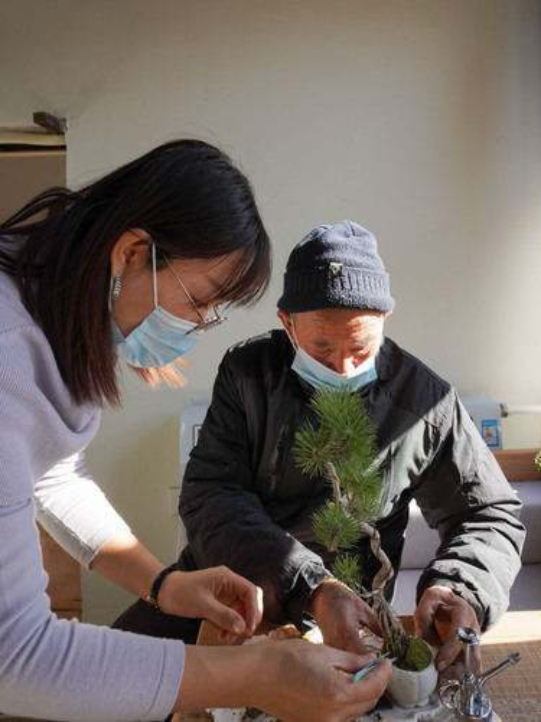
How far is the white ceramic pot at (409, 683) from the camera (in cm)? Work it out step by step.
Opposite edges: (387, 686), (437, 685)
True span ≈ 7.3 cm
Span in the image = √((437 − 387)² + (686 − 685)²) = 50 px
Focal length ≈ 650 px
Distance from the camera = focal length × true span ÷ span in the image = 650 × 7.3 ÷ 50 = 94.9 cm
